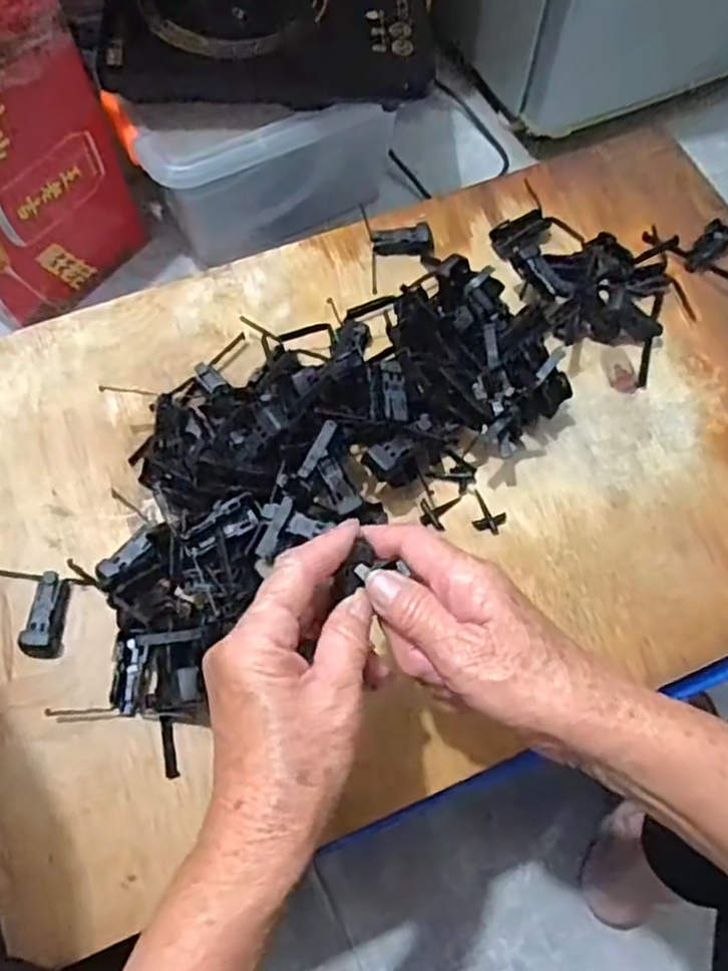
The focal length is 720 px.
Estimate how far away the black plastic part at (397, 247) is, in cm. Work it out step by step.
Edges: (362, 205), (375, 295)
Real size ~ 7.0 cm
Apparent size = sqrt((375 - 362)**2 + (295 - 205)**2) = 91 px
Distance from the camera = focal length * real size / apparent size = 720 * 7.0 / 91 = 55.4 cm
